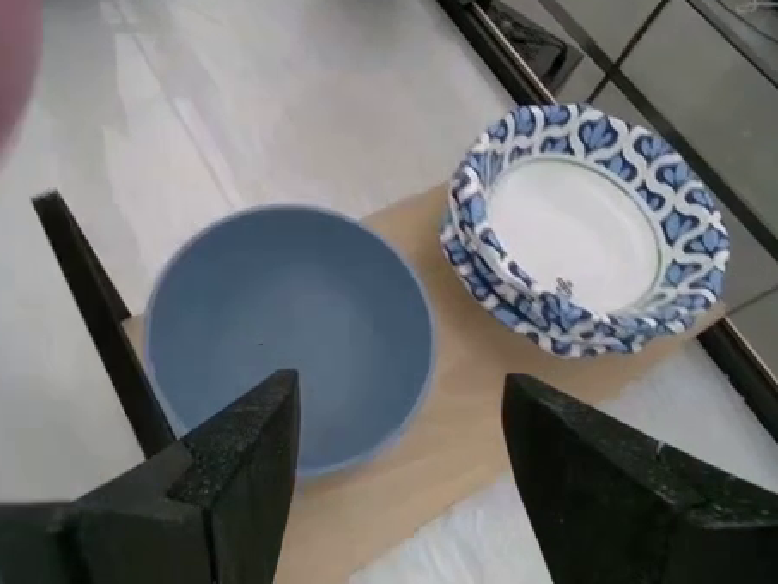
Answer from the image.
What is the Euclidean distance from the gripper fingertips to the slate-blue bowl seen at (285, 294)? 22.2 cm
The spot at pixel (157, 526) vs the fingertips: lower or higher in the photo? Lower
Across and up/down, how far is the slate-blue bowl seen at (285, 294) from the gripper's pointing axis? Left: 5.2 cm; down: 5.6 cm
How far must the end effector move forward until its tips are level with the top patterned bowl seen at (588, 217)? 30.4 cm
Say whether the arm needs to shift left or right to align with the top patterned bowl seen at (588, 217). Right
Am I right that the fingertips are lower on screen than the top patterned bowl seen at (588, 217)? Yes
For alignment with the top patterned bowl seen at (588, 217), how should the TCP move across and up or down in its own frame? Right: 16.0 cm; down: 3.1 cm
